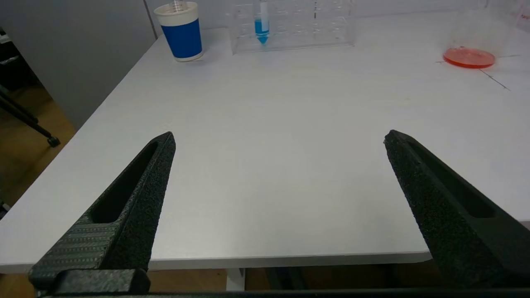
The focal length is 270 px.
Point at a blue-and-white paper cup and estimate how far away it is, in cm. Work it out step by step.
Pixel: (179, 23)
Edge pixels: (164, 34), (199, 30)
Apparent span = √((199 − 164)² + (34 − 30)²) = 35 px
Physical span ≈ 6.3 cm
Distance from the camera = focal length × physical span / apparent span = 270 × 6.3 / 35 = 48.6 cm
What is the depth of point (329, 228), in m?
0.230
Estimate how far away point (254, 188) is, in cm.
27.1
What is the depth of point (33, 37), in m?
0.758
